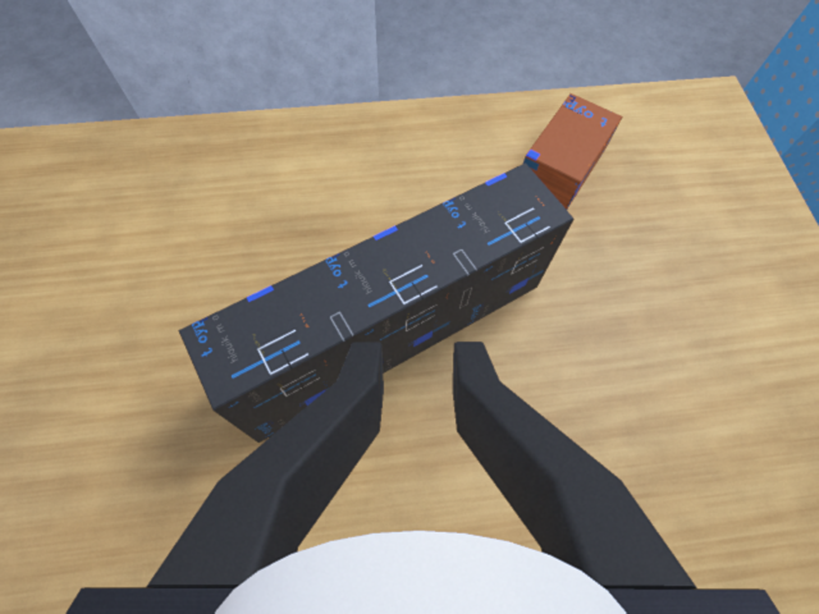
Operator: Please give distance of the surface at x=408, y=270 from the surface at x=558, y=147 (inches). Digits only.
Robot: 8.0
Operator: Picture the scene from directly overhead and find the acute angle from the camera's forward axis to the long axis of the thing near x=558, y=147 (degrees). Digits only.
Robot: 31
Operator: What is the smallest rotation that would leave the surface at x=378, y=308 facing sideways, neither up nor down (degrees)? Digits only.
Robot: 90
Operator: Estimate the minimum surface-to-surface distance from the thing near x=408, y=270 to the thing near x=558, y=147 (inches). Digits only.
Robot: 2.3
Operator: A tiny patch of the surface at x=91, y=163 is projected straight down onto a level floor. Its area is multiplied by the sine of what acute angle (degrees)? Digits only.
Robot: 90
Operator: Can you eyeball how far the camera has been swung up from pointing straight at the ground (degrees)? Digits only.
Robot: 25
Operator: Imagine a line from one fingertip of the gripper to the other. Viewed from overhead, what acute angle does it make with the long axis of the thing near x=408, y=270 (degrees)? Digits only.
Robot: 31
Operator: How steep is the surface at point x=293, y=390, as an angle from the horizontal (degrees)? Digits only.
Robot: 90
